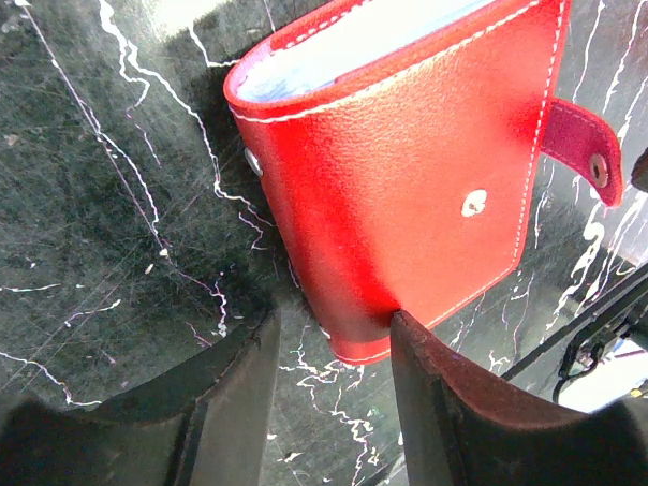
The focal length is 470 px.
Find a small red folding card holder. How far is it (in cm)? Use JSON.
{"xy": [396, 145], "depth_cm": 9.7}
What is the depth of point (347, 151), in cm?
9.2
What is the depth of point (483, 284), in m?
0.165
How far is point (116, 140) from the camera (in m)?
0.092
